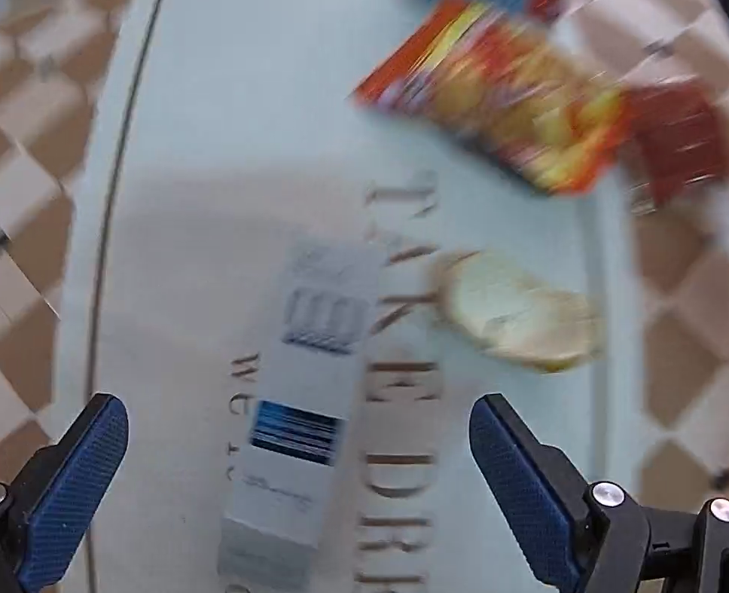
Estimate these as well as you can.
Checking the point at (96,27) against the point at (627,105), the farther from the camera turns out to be the point at (96,27).
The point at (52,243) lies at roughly 181 mm from the camera.
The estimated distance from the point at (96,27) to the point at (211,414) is 233 mm.
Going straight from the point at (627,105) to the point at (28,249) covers 291 mm.
